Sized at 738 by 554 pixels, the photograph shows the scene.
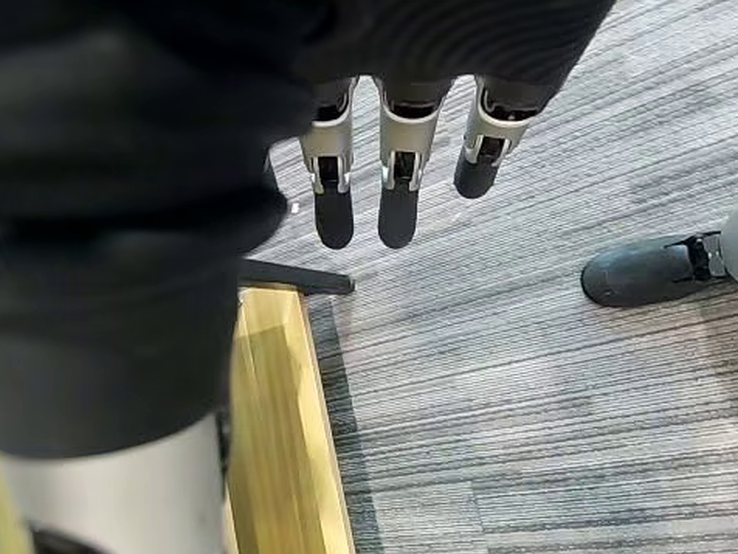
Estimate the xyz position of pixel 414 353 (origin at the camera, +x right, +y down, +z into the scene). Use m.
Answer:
(0.059, 0.097, 0.604)

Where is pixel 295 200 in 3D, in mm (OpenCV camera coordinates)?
(-111, -116, 707)

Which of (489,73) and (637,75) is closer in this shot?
(489,73)

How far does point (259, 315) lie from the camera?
1.795ft

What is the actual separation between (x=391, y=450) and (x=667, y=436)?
0.313 m

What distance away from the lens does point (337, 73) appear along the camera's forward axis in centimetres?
7.4

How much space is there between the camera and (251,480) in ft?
1.630

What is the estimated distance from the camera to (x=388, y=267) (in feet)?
2.059

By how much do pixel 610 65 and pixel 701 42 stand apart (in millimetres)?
86

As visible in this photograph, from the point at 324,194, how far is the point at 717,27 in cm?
53.6

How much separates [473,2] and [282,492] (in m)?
0.551

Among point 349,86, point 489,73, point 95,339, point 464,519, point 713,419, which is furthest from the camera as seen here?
point 464,519

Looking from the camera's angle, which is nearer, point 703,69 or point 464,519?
point 703,69

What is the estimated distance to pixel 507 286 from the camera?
0.553 metres

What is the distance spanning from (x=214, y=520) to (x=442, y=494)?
57.4 centimetres

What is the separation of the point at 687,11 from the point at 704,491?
49.1 centimetres

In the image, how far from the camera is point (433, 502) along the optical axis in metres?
0.584

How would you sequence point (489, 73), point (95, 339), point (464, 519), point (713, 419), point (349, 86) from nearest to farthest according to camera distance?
point (95, 339), point (489, 73), point (349, 86), point (713, 419), point (464, 519)

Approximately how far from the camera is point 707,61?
1.548ft

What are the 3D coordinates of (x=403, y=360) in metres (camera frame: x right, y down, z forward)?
(0.046, 0.108, 0.611)

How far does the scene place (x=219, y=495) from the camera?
2.65 inches

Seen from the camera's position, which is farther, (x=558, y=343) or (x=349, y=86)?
(x=558, y=343)

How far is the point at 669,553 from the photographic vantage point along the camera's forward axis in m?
0.472
